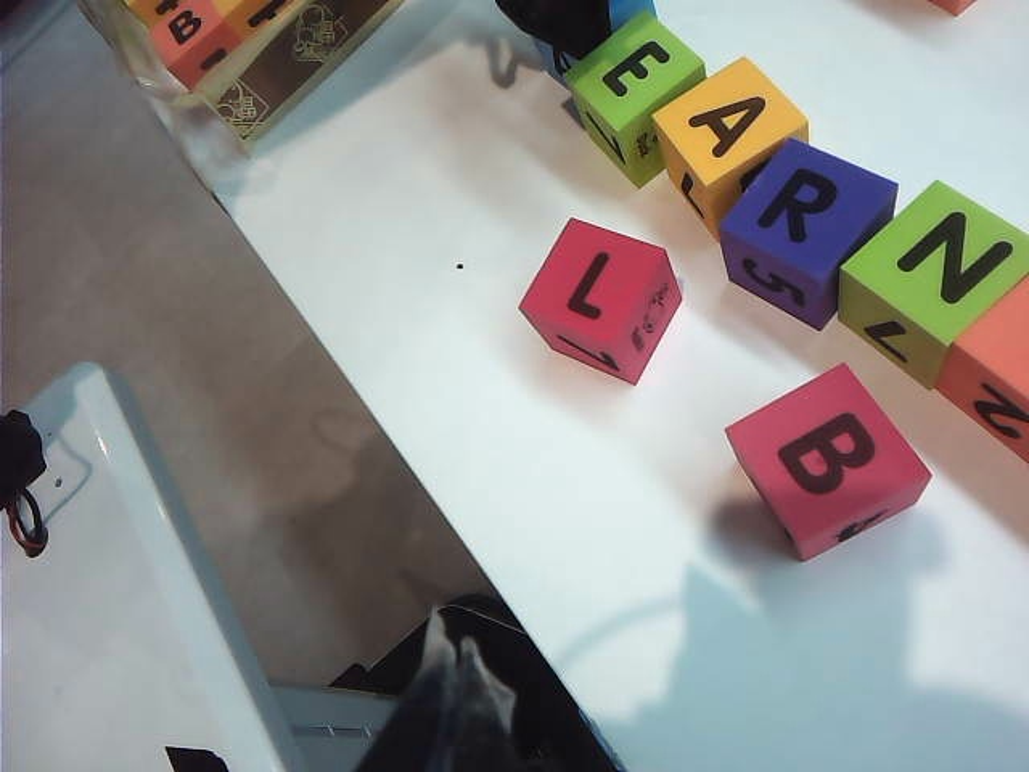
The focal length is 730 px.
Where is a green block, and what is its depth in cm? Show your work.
Location: (634, 81)
Edge pixels: (593, 139), (690, 48)
Span in the image = √((690 − 593)² + (139 − 48)²) = 133 px
Physical span ≈ 6.7 cm
Depth = focal length × physical span / span in the image = 730 × 6.7 / 133 = 36.8 cm
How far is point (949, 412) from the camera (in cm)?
30.3
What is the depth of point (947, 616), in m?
0.28
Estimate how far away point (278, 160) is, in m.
0.50
